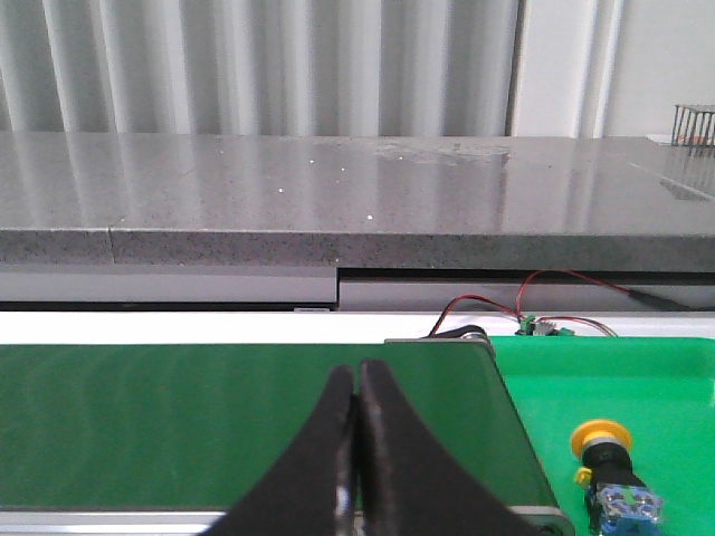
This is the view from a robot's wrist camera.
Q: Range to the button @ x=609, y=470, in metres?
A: Estimated at 0.340 m.
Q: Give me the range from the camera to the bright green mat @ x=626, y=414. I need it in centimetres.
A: About 43.0 cm.
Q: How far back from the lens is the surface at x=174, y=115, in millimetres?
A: It's about 1016 mm away.
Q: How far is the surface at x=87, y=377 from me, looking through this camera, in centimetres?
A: Roughly 35.7 cm from the viewpoint.
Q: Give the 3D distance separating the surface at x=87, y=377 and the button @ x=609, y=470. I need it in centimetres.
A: roughly 33.3 cm
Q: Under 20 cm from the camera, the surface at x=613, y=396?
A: no
